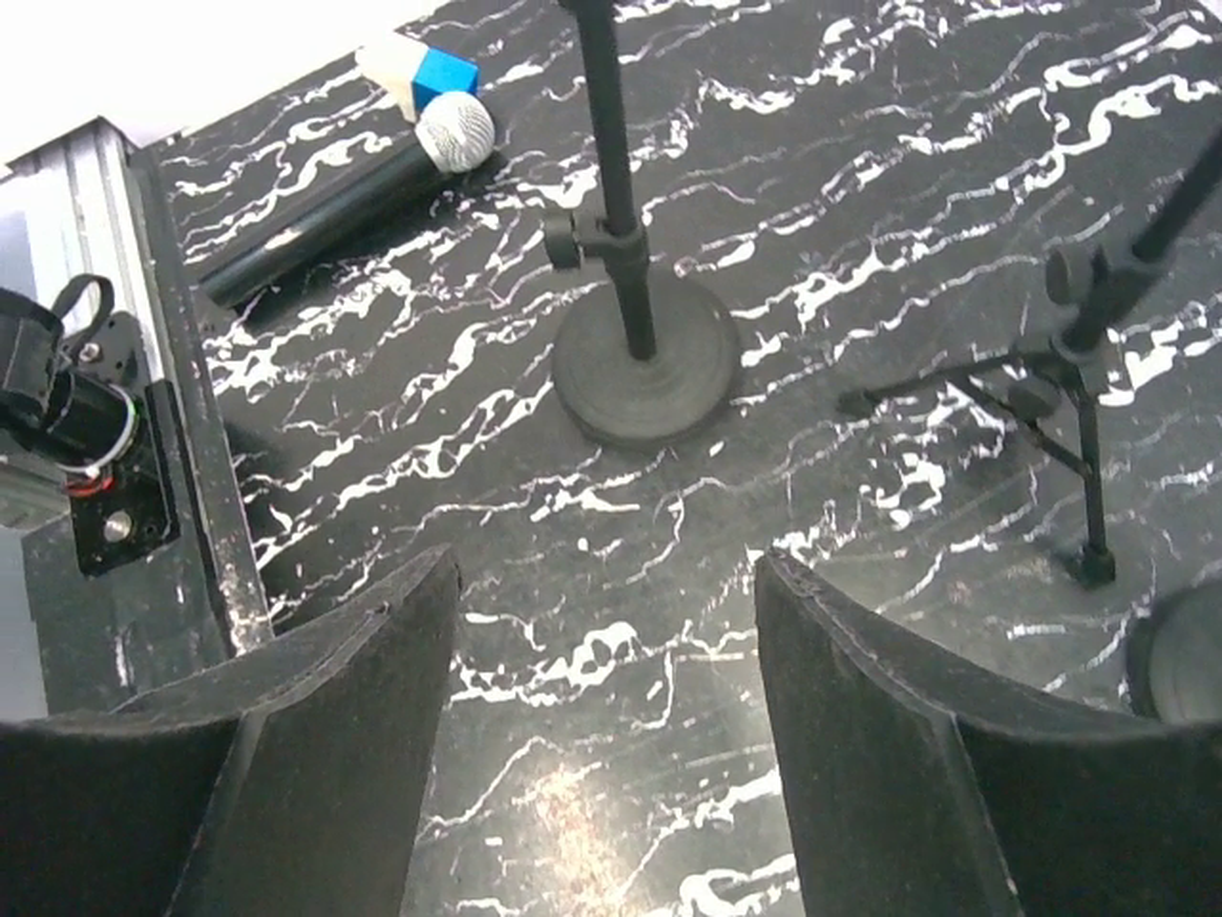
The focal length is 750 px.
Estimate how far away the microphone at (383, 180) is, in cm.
52.9
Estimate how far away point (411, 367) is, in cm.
49.9
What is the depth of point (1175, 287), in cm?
41.9
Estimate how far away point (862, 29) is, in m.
0.523
